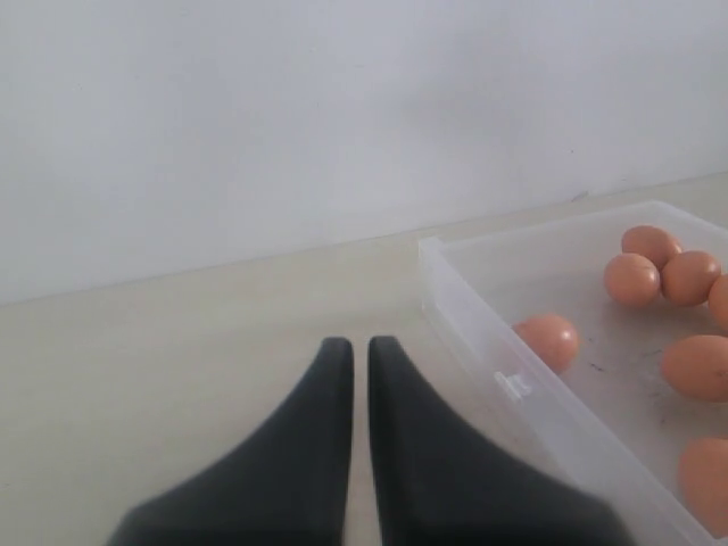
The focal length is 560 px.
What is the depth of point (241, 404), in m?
0.44
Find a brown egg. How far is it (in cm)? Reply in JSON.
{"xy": [691, 273], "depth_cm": 43.5}
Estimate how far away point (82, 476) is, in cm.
39.2
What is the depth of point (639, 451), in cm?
34.4
